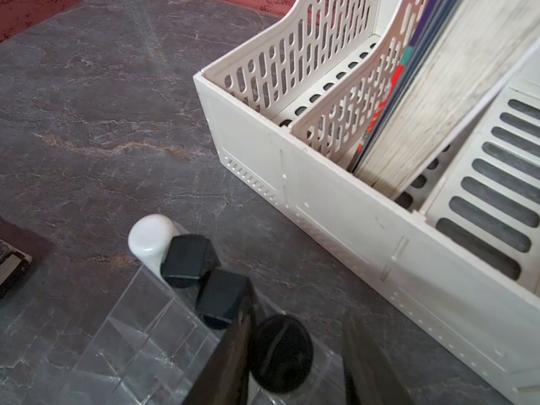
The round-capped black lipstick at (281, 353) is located 11 mm from the end effector's fingertips.
